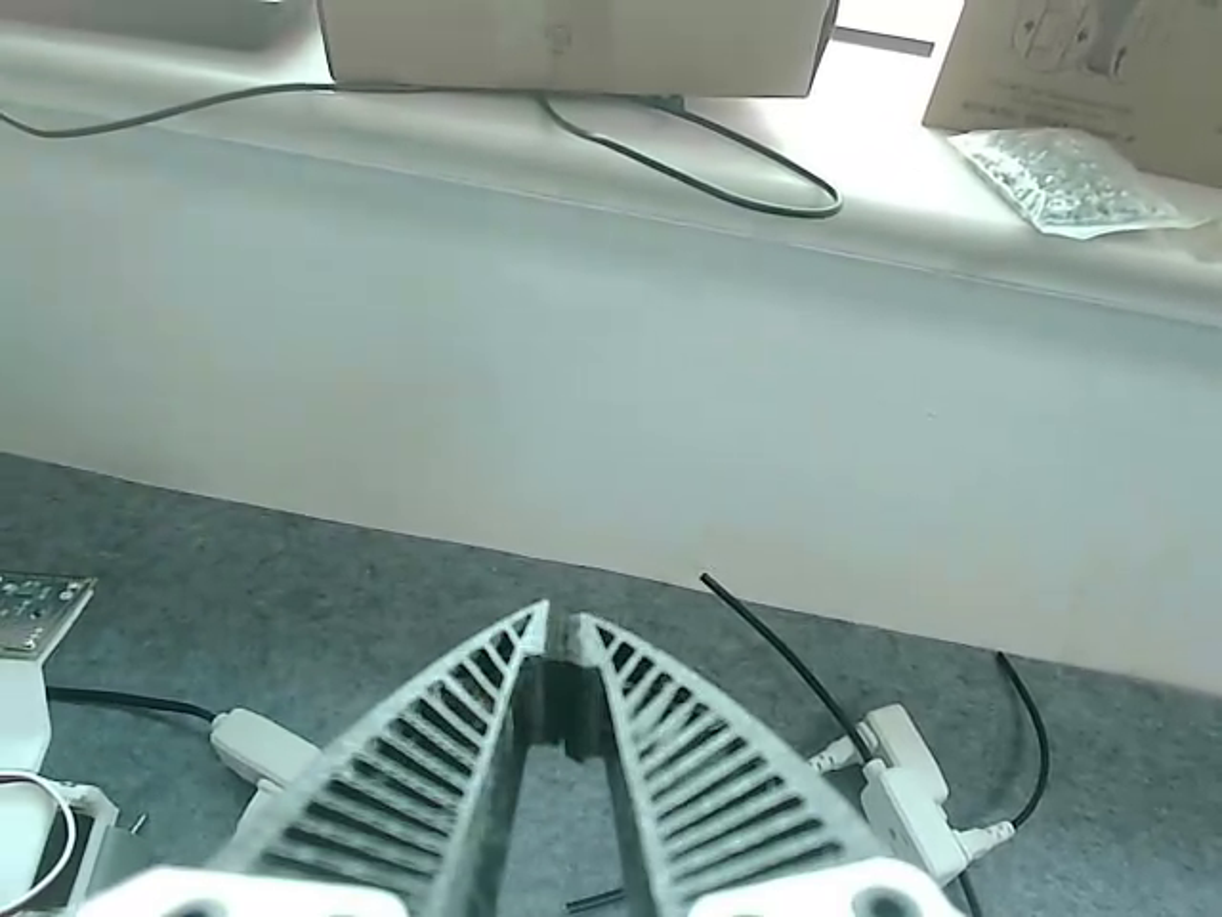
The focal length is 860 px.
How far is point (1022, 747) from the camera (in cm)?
45.8
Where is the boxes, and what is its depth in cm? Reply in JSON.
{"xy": [575, 39], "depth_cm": 31.1}
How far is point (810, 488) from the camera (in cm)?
44.1
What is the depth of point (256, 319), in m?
0.424
